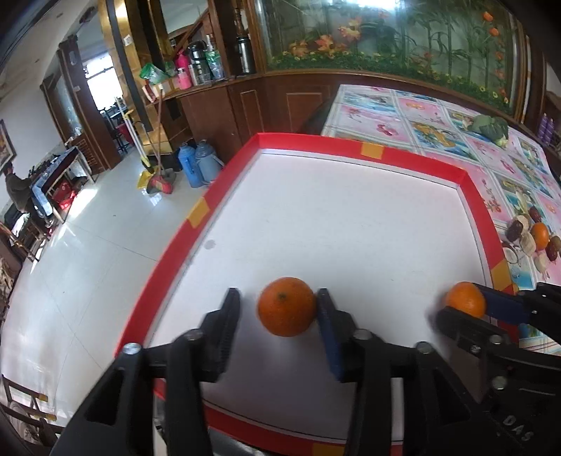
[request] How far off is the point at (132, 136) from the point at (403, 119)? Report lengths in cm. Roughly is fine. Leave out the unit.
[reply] 218
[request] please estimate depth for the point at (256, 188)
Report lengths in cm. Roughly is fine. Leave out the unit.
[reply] 21
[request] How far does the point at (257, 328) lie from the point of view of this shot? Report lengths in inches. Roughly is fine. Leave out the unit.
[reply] 5
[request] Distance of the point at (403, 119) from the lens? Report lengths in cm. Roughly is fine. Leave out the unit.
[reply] 34
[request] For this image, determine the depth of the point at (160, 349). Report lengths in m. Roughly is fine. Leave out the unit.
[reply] 0.07
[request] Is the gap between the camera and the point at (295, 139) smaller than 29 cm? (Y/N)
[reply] Y.
